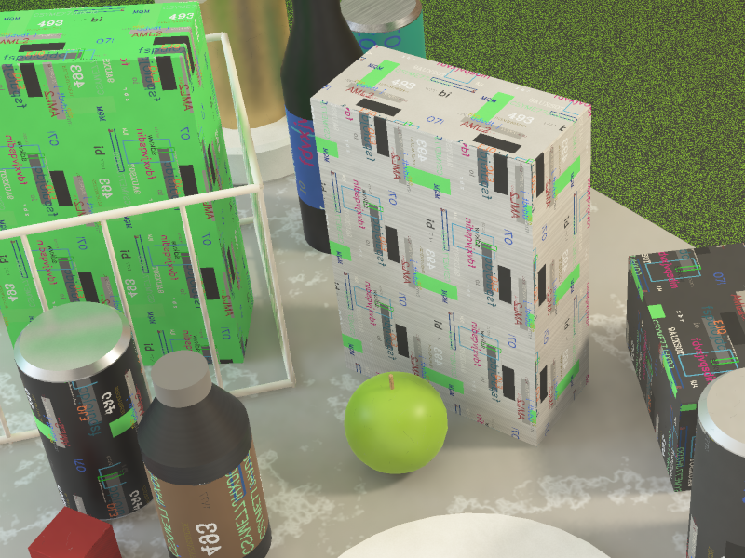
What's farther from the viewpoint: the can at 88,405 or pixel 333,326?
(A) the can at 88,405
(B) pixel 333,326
(B) pixel 333,326
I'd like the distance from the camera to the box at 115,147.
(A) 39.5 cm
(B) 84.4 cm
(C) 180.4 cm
(B) 84.4 cm
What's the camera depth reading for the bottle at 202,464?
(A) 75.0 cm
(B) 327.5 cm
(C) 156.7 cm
(A) 75.0 cm
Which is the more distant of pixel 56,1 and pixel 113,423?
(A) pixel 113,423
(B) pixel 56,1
(B) pixel 56,1
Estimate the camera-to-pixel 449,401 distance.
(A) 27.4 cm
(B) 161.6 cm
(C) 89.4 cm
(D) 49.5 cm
(C) 89.4 cm
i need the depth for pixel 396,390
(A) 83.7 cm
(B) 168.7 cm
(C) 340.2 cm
(A) 83.7 cm
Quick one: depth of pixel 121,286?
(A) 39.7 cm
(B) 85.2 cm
(B) 85.2 cm
